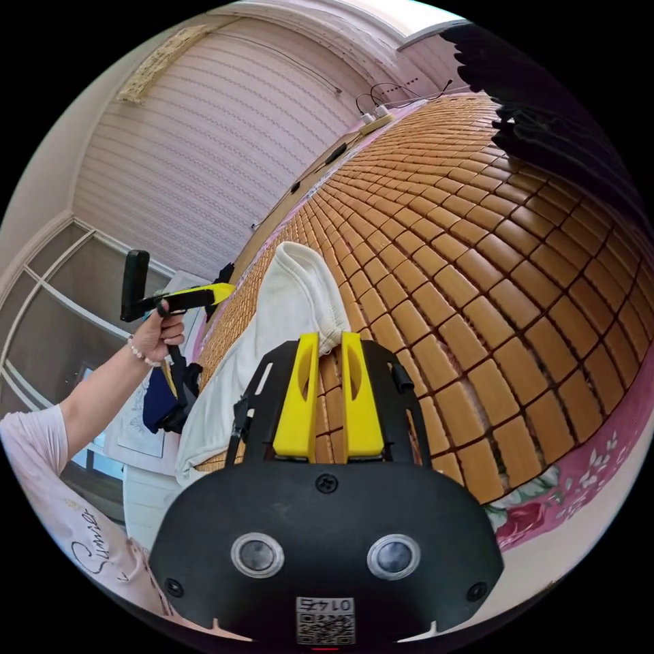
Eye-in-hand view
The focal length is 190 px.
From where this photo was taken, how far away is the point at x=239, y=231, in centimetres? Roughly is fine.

146 cm

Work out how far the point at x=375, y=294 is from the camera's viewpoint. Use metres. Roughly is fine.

0.17 m

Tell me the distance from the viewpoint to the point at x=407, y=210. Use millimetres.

181 mm

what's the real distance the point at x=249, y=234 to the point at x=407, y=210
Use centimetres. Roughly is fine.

172 cm

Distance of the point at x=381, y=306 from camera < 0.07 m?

nope

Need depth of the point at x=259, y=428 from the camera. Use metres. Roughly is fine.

0.06 m

